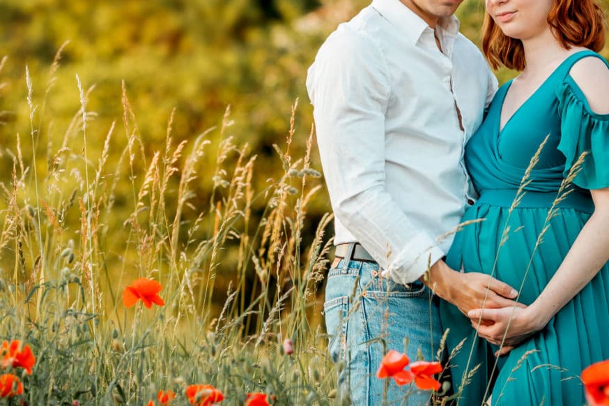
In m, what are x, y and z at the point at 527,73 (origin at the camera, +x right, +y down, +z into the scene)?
(0.61, -0.35, 2.52)

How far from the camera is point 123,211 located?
28.4 ft

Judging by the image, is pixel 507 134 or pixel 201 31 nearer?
pixel 507 134

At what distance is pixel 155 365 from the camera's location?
8.03ft

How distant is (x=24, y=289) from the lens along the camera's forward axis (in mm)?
2901

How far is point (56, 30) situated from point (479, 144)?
39.1 feet

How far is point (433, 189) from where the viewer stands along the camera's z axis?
2433 millimetres

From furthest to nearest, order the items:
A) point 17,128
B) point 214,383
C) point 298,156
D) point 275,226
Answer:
1. point 17,128
2. point 298,156
3. point 275,226
4. point 214,383

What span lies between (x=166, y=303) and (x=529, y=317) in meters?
1.06

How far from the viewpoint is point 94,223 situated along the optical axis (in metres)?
2.73

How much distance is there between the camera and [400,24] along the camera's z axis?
247cm

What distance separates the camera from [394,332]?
238 centimetres

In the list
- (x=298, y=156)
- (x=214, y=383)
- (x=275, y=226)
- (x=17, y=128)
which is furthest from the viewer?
(x=17, y=128)

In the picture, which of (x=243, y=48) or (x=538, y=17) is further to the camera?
(x=243, y=48)

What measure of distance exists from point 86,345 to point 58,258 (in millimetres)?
310

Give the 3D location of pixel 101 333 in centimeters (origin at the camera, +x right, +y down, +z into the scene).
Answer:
(-55, 35, 259)

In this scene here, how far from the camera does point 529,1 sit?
245 cm

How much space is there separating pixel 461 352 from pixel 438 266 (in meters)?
0.28

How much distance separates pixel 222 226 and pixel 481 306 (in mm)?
807

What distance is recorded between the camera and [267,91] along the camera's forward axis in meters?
8.43

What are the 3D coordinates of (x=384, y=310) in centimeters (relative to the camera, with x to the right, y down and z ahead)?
(20, 27, 238)

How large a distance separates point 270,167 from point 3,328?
631 cm
